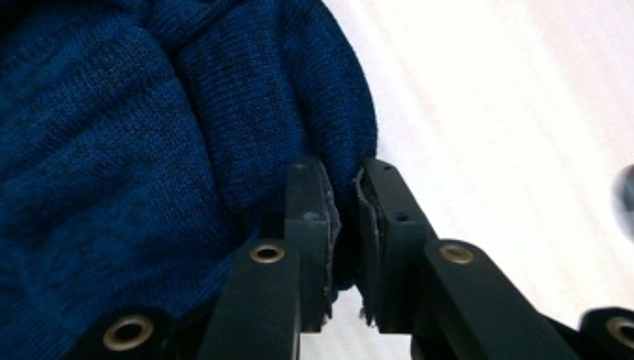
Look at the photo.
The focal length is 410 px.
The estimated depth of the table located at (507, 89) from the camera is 9in.
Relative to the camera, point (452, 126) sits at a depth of 8in.
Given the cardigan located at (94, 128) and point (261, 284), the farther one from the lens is the cardigan located at (94, 128).
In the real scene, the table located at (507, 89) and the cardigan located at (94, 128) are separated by 8in, point to point.
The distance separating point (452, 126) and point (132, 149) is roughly 6in.
